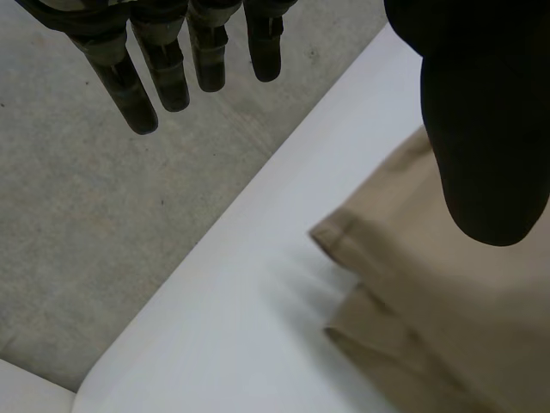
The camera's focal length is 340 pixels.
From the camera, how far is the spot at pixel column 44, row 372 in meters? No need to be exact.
Roughly 0.58 metres.
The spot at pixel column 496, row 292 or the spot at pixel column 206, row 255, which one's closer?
The spot at pixel column 496, row 292.
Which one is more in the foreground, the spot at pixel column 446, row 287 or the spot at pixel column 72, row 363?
The spot at pixel column 446, row 287.
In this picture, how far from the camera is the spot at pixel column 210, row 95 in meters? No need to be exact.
Roughly 0.62 metres.
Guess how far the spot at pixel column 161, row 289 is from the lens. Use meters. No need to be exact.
Roughly 0.62 metres.
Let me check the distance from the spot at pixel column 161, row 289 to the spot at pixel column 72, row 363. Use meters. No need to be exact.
Roughly 0.20 metres.
